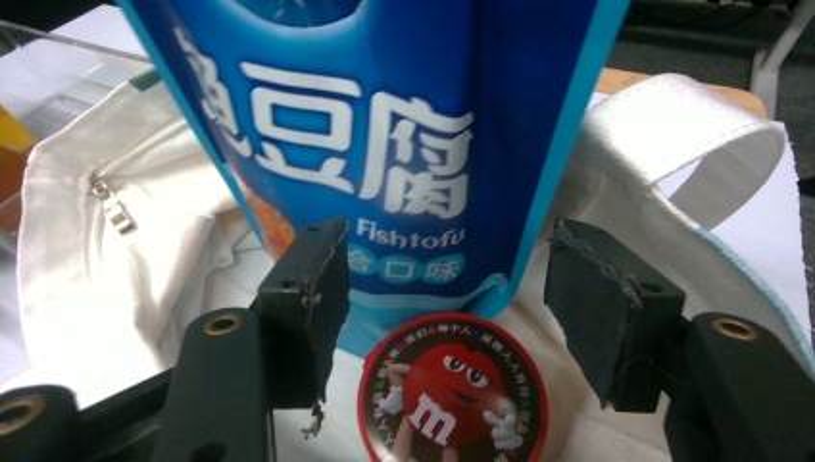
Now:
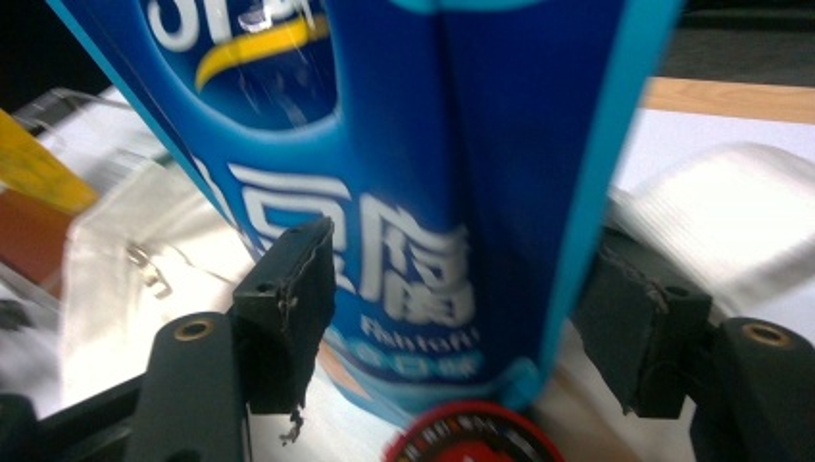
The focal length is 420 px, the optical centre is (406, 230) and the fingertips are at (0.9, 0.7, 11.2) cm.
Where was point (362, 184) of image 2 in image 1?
[376, 81]
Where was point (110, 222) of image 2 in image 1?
[73, 148]
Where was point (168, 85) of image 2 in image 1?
out of view
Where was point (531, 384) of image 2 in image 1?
[499, 298]
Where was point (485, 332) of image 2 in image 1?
[469, 235]
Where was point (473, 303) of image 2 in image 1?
[466, 195]
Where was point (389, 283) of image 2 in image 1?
[391, 179]
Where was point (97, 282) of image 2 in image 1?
[56, 210]
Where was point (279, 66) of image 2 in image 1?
out of view
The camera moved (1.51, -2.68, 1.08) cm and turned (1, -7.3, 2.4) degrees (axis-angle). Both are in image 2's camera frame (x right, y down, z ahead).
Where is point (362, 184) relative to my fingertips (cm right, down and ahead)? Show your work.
Same point in image 1: (376, 81)
Lens distortion: small
With the camera's turn undone = (376, 81) rotated by (-1, 7.3, -2.4) degrees = (424, 90)
Disparity in y = 90 - 184 = -94 px
Pixels from centre = 90 - 230 = -140 px
Depth = (focal length * move down - pixels from centre * move ahead) / disparity = (420 * (-2.68) - (-140) * 1.08) / (-94) = (-1125.6 - (-151.2)) / (-94) = -974.4 / (-94) = 10.4 cm
Right of the camera = (x - centre x) * depth / focal length = (362 - 406) * 10.4 / 420 = -1.1 cm
Down from the camera = (y - centre y) * depth / focal length = (184 - 230) * 10.4 / 420 = -1.1 cm
From the fingertips = (right, down, depth) - fingertips = (-1.1, -1.1, 10.4) - (0.9, 0.7, 11.2) = (-2.0, -1.8, -0.8) cm
Would the fingertips close on that exact spot? no
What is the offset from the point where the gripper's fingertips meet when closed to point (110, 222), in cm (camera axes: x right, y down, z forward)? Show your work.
Same point in image 1: (73, 148)
Lens distortion: small
With the camera's turn undone = (73, 148) rotated by (-1, 7.3, -2.4) degrees = (151, 174)
Disparity in y = 174 - 222 = -48 px
Pixels from centre = 174 - 230 = -56 px
Depth = (focal length * move down - pixels from centre * move ahead) / disparity = (420 * (-2.68) - (-56) * 1.08) / (-48) = (-1125.6 - (-60.48)) / (-48) = -1065.12 / (-48) = 22.2 cm
Right of the camera ≈ -15.8 cm
Down from the camera ≈ -0.4 cm
From the fingertips = (right, down, depth) - fingertips = (-15.8, -0.4, 22.2) - (0.9, 0.7, 11.2) = (-16.7, -1.1, 11.0) cm
Would the fingertips close on that exact spot? no
